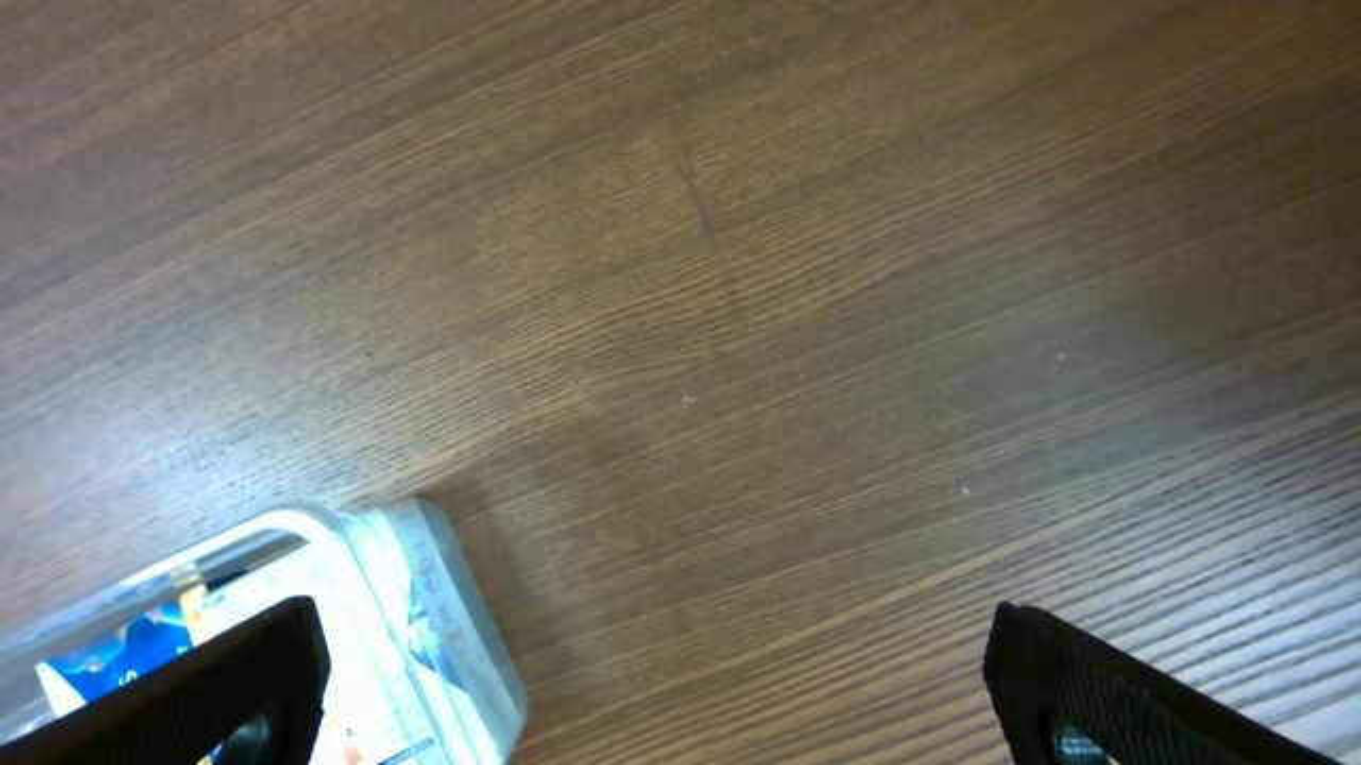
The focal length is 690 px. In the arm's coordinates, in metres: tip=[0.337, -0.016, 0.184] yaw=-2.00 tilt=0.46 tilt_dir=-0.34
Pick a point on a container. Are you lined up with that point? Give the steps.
Container: pixel (422, 702)
Where the gripper would land: (696, 477)
Error right in the picture: about -0.098 m
Error up in the picture: about -0.079 m
Picture right, in the arm's axes = (cos(yaw), sin(yaw)) = (cos(-2.00), sin(-2.00)) = (-0.416, -0.909)
Picture up, in the arm's axes = (-sin(yaw), cos(yaw)) = (0.909, -0.416)
Move = error right * picture right + error up * picture up = -0.098 * (-0.416, -0.909) + (-0.079) * (0.909, -0.416) = (-0.031, 0.122) m
Target = tip + move = (0.337, -0.016) + (-0.031, 0.122) = (0.306, 0.106) m
Distance to move = sqrt((-0.031)^2 + 0.122^2) = 0.126 m
Lined up (within 0.02 m)? 0.126 >= 0.02, so no
